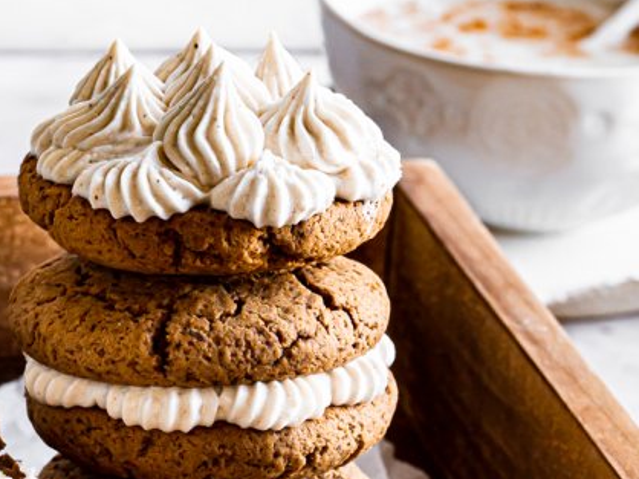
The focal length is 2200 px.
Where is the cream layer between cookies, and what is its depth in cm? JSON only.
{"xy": [217, 400], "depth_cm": 40.9}
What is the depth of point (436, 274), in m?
0.52
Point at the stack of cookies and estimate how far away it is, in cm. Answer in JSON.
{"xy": [216, 325], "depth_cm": 40.5}
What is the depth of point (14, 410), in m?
0.52
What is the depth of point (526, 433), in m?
0.47
